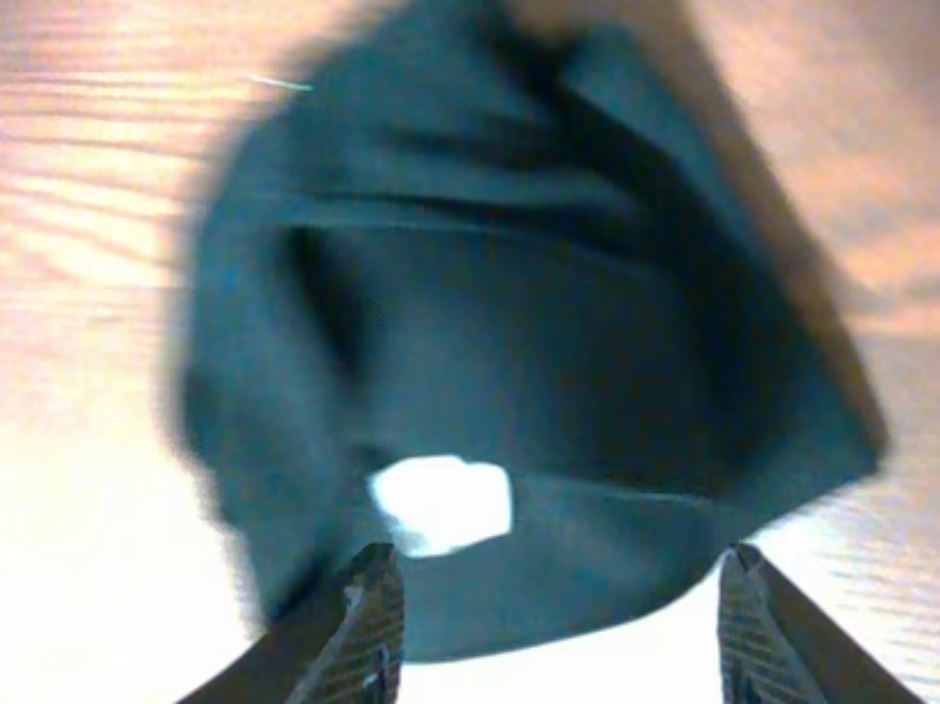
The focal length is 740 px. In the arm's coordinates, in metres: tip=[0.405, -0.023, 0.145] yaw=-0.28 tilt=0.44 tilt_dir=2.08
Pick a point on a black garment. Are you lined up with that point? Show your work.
Black garment: pixel (490, 297)
Spot straight below the gripper: (696, 405)
Offset right in the image ≈ -0.053 m
Offset up in the image ≈ 0.031 m
Image right, in the arm's axes = (cos(yaw), sin(yaw)) = (cos(-0.28), sin(-0.28)) = (0.961, -0.276)
Image up, in the arm's axes = (-sin(yaw), cos(yaw)) = (0.276, 0.961)
Move = offset right × image right + offset up × image up = -0.053 × (0.961, -0.276) + 0.031 × (0.276, 0.961) = (-0.042, 0.044) m
Goal = tip + move = (0.405, -0.023) + (-0.042, 0.044) = (0.363, 0.021) m
Length of the move = √((-0.042)² + 0.044²) = 0.061 m
Lined up (within 0.02 m)? 0.061 ≥ 0.02, so no
